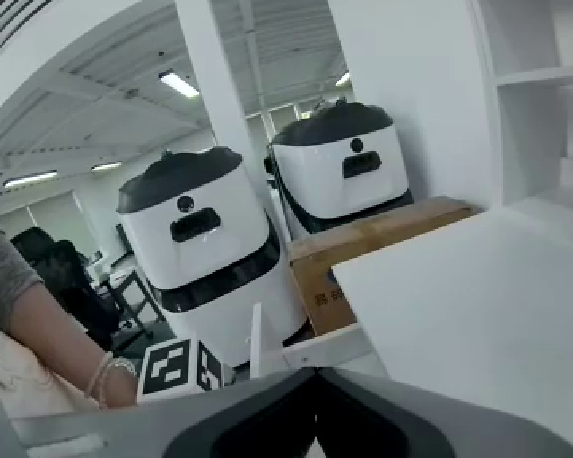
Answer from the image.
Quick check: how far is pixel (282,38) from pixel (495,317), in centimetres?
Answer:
388.5 cm
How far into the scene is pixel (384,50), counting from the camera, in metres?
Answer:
0.946 m
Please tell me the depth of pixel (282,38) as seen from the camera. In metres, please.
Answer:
2.928 m
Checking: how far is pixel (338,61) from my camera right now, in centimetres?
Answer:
384.4 cm
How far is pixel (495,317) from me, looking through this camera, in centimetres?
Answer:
18.7 cm
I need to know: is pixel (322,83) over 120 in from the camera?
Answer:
yes
